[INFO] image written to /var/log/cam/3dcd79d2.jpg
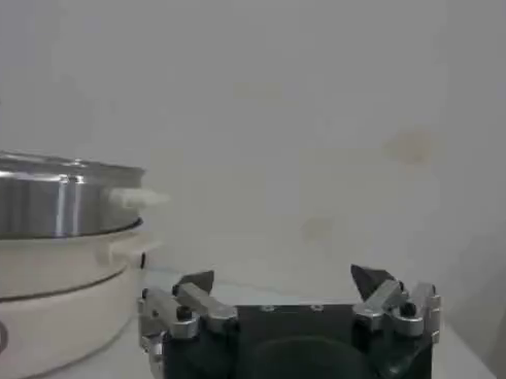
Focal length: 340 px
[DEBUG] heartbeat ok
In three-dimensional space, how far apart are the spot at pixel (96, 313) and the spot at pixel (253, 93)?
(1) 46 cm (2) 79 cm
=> 1
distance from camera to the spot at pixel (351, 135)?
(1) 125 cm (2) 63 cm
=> 2
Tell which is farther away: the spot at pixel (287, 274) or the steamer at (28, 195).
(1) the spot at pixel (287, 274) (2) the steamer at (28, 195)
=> 1
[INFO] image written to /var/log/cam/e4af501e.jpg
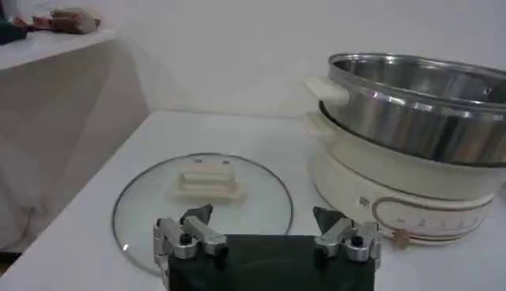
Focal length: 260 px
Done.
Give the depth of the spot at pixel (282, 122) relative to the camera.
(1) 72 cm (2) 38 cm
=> 1
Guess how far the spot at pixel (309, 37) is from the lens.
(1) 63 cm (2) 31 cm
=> 1
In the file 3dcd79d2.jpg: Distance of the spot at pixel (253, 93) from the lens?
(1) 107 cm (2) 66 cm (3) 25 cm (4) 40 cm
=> 2
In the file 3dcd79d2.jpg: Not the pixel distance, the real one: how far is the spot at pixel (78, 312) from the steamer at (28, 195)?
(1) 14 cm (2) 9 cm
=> 1
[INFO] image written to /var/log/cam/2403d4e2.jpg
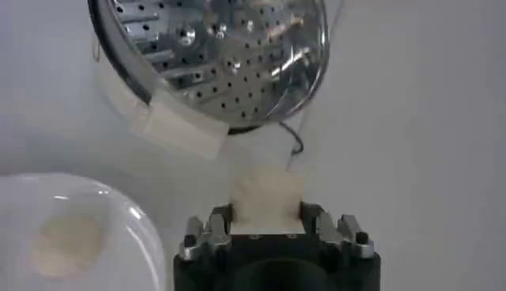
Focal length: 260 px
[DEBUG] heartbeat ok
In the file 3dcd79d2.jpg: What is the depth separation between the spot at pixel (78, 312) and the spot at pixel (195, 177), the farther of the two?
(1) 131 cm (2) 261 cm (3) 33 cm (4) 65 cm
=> 3
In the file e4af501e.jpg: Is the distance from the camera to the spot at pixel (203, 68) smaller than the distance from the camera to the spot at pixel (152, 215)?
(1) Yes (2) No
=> 2
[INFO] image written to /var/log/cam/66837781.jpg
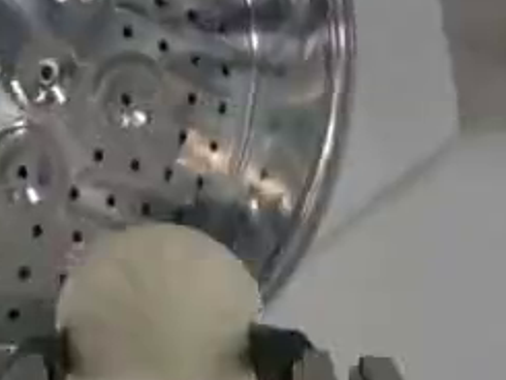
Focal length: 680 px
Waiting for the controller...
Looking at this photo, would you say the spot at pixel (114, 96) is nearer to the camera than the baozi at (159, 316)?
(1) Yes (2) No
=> 2
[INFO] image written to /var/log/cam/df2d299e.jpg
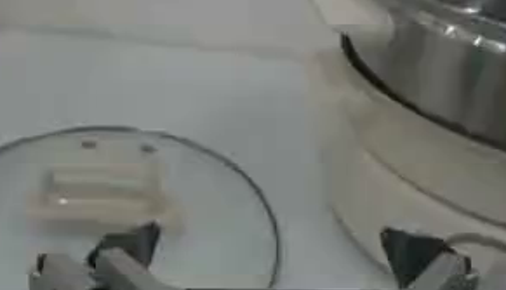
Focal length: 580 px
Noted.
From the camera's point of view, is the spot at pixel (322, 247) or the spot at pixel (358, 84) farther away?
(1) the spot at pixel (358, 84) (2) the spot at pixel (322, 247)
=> 2
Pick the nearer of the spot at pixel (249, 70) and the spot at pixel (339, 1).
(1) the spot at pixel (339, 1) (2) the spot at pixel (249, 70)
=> 1
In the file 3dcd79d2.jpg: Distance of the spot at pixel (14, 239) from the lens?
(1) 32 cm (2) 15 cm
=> 1
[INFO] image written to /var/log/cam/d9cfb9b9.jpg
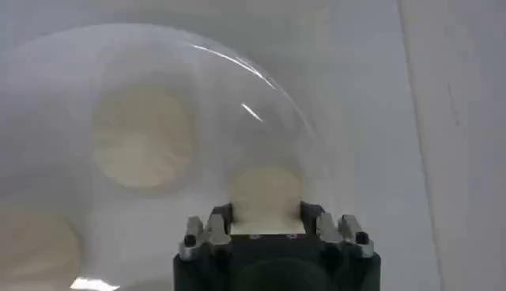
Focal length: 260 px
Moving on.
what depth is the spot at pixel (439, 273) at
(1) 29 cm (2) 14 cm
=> 1
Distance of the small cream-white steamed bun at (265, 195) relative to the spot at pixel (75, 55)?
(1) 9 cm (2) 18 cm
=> 2
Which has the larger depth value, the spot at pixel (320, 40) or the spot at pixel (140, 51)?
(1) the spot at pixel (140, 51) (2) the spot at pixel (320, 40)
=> 2
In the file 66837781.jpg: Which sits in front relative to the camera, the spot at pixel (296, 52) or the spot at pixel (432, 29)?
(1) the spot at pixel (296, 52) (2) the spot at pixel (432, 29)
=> 1
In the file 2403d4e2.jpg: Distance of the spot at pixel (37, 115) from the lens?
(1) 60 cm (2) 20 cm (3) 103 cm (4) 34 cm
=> 4
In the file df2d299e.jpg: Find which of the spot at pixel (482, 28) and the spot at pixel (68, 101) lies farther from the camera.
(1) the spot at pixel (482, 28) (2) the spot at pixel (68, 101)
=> 2
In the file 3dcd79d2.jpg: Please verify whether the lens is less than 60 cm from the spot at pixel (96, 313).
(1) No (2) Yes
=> 2
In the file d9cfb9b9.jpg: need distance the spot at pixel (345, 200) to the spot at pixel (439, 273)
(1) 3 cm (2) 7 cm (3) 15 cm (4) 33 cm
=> 3
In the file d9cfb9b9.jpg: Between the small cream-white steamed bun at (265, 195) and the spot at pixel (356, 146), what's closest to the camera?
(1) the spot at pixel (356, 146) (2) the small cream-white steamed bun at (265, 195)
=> 2
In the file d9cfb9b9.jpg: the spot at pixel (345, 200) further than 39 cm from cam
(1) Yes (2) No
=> 2
